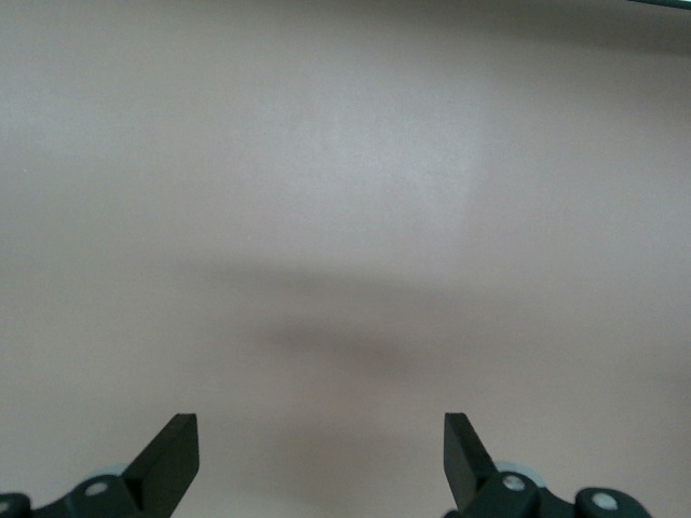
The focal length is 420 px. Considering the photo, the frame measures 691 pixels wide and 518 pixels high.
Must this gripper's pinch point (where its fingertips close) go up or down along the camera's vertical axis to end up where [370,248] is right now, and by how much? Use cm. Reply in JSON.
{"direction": "up", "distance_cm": 8.0}

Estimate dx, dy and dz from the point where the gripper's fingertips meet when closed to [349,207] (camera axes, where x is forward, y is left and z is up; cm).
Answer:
(33.0, -1.1, 12.8)

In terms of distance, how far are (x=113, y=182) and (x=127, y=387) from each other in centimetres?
26.0

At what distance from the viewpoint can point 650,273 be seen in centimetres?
49.5

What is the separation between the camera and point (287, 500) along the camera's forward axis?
1.840 feet

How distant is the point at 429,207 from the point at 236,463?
1.359 feet

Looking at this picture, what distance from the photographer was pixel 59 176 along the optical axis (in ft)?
1.616

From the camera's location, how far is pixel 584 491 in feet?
0.336

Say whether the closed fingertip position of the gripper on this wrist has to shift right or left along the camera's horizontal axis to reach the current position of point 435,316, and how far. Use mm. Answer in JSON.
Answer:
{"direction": "right", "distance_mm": 117}

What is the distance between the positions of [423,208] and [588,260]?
206mm

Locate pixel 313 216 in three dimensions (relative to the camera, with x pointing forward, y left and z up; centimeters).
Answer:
(49.7, 4.2, 5.6)

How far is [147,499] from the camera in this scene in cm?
11.6

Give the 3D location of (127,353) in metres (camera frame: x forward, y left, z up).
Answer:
(0.529, 0.281, -0.114)

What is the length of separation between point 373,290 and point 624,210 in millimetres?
307

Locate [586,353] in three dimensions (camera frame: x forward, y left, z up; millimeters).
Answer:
(514, -295, -111)

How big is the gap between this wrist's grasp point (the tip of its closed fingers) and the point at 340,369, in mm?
370

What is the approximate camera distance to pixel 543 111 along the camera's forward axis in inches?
18.51

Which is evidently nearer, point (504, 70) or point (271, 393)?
point (504, 70)

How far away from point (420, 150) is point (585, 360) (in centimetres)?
33.0

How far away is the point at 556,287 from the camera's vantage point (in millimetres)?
501

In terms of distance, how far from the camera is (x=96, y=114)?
481mm

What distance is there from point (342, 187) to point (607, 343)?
14.81 inches

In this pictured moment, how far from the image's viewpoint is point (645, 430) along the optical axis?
1.743 feet
